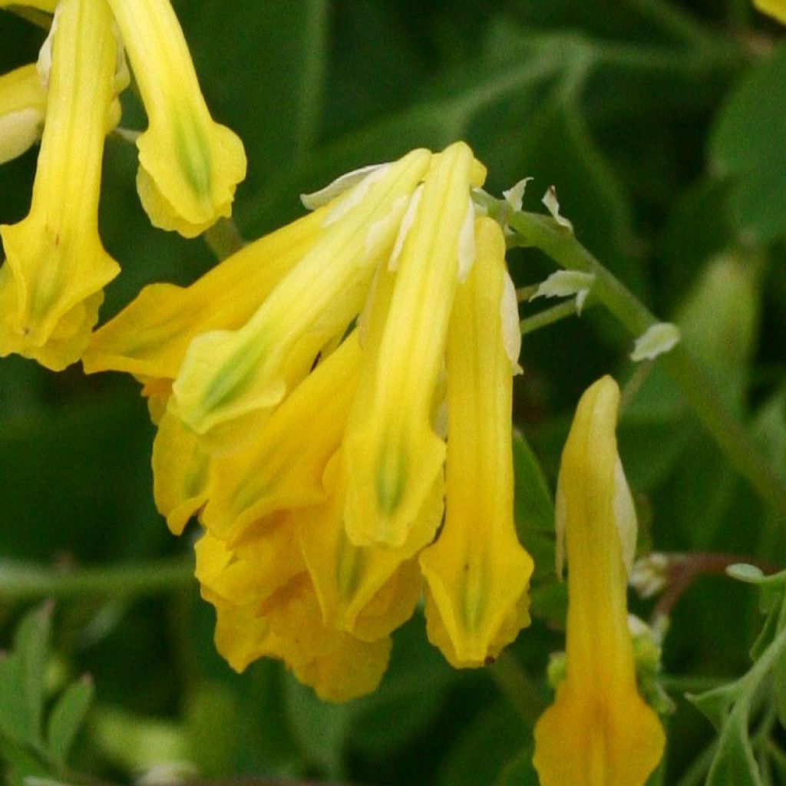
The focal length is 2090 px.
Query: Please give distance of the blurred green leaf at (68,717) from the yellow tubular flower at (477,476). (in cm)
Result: 2.8
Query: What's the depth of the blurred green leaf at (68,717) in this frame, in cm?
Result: 9.2
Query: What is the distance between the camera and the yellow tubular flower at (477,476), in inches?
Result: 2.9
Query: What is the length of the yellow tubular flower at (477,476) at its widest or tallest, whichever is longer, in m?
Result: 0.016
